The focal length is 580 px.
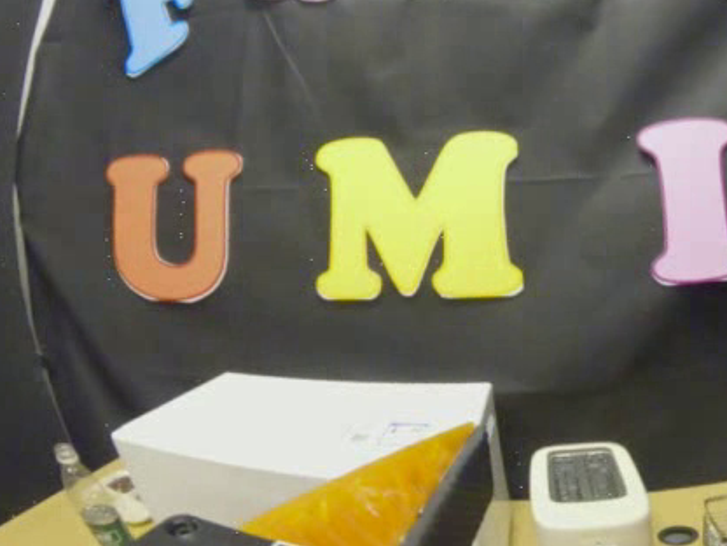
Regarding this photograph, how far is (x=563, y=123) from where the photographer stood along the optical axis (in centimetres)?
88.1

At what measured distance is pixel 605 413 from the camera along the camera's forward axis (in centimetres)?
88.0

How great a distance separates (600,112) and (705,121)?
187mm

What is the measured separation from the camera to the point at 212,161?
105.8cm

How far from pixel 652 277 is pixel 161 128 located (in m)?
1.006

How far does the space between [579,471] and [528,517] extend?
22.0 centimetres

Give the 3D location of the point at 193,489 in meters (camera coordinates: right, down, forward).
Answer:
(-0.224, 0.272, 0.590)

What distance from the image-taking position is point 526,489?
0.907m

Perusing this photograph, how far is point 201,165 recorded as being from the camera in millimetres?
1066

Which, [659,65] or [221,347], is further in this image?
[221,347]

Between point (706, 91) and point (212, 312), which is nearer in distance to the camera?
point (706, 91)

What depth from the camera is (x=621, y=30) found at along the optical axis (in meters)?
0.831

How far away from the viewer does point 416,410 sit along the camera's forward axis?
0.704 meters

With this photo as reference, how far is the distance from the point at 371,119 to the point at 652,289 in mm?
593

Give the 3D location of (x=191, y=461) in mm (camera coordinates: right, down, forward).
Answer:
(-218, 234, 593)

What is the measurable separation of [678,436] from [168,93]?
4.046ft

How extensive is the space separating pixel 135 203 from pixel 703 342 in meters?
1.134

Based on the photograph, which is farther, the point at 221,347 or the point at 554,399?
the point at 221,347

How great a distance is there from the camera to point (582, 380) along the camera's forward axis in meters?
0.884

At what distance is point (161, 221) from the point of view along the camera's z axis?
1100mm

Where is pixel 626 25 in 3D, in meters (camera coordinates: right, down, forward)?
(0.434, -0.503, 0.826)
